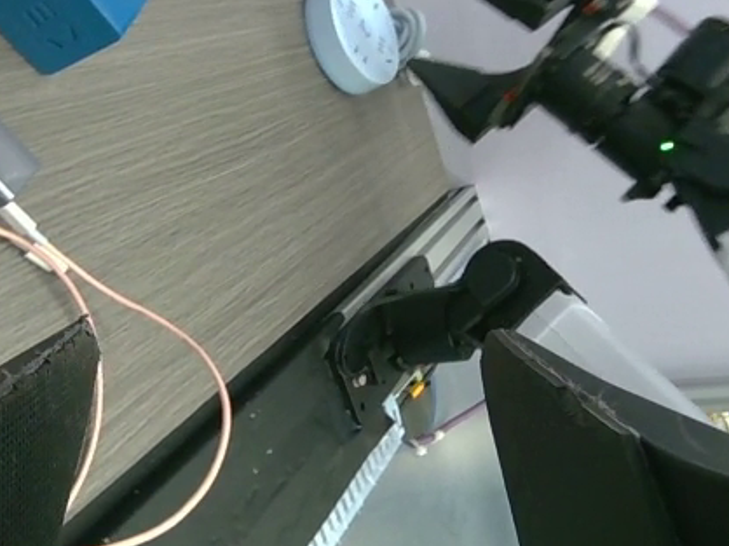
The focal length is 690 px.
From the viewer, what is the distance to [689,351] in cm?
82.9

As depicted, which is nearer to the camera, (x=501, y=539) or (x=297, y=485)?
(x=297, y=485)

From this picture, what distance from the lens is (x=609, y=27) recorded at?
53.0 centimetres

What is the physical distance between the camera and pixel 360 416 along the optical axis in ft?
1.70

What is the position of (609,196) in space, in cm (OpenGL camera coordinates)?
(27.5, 8.7, -79.0)

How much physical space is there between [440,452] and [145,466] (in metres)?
0.35

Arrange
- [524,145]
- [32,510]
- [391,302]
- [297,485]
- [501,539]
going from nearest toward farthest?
[32,510], [297,485], [391,302], [501,539], [524,145]

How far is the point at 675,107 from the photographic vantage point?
0.49 m

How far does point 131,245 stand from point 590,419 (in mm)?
306

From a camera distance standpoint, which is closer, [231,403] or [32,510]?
[32,510]

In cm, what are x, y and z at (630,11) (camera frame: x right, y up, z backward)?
(20.9, 20.6, -54.7)

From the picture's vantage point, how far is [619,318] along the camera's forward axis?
0.85 metres

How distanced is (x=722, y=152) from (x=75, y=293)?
0.40 metres

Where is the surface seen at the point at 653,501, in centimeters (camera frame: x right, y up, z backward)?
(3.3, -2.6, -8.1)

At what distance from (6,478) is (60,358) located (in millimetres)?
27

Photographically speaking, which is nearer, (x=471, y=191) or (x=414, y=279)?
(x=414, y=279)

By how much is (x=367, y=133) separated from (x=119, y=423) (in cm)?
37.4

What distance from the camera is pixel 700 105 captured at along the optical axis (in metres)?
0.48

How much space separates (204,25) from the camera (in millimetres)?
439

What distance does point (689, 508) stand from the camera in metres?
0.07

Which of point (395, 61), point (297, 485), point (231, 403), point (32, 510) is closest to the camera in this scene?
point (32, 510)

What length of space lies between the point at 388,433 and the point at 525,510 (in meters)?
0.45

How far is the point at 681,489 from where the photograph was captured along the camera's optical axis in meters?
0.08
